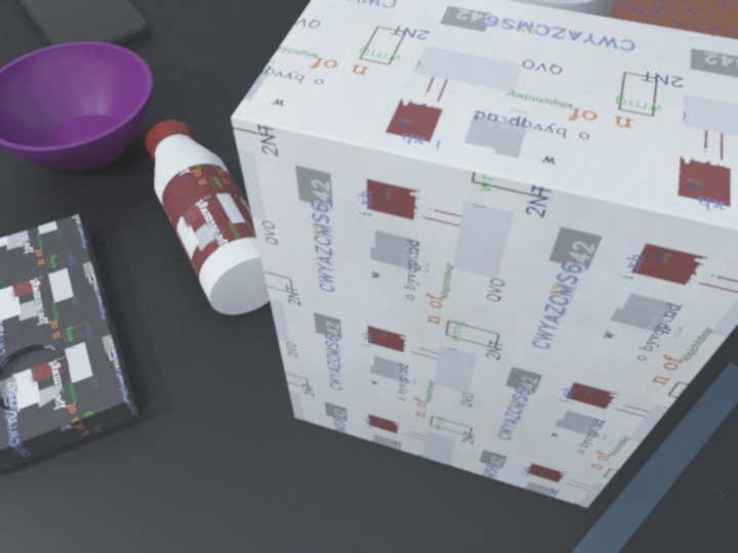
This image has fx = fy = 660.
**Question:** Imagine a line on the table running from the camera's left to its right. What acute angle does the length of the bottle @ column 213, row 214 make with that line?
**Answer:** 61 deg

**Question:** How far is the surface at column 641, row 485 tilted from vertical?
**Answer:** 90 deg

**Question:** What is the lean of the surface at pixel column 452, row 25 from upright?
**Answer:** 90 deg

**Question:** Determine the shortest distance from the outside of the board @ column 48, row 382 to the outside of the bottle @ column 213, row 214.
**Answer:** 4.7 centimeters

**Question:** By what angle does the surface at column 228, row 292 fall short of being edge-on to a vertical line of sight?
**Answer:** 0 deg

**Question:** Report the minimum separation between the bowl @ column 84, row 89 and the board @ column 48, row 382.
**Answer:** 3.7 centimeters

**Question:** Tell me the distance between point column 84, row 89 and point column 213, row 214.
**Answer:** 18.7 centimeters

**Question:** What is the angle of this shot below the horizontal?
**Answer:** 53 deg

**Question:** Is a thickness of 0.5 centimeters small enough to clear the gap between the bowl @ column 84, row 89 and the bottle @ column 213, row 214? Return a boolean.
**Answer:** true

